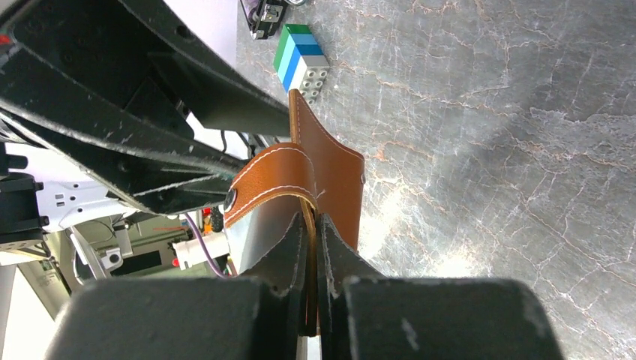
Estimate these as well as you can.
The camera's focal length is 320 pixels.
<question>Find the depth of the point at (447, 136). Answer in a sentence.</question>
<answer>The range from the camera to the point at (447, 136) is 10.2in.</answer>
<question>The point at (30, 82) — depth? Answer in a sentence.</question>
<answer>The camera depth at the point at (30, 82) is 4.5in.</answer>
<question>Which lies at the greater depth: the point at (587, 135) or the point at (408, 262)? Answer in a sentence.</question>
<answer>Of the two, the point at (587, 135) and the point at (408, 262), the farther is the point at (408, 262).</answer>
<question>Which lies at the greater depth: the point at (406, 272) or the point at (347, 217)? Answer in a sentence.</question>
<answer>Of the point at (406, 272) and the point at (347, 217), the more distant from the viewpoint is the point at (406, 272).</answer>
<question>Estimate the distance between the camera and the point at (142, 82). Answer in a sentence.</question>
<answer>The depth of the point at (142, 82) is 6.7in.</answer>
<question>Could you work out the distance between the point at (347, 217) and the point at (447, 136)? Answer in a sentence.</question>
<answer>The Euclidean distance from the point at (347, 217) to the point at (447, 136) measures 5.3in.</answer>
<question>How far is the point at (142, 82) from the point at (587, 135)? Answer in a sentence.</question>
<answer>The actual distance between the point at (142, 82) and the point at (587, 135) is close to 9.6in.</answer>
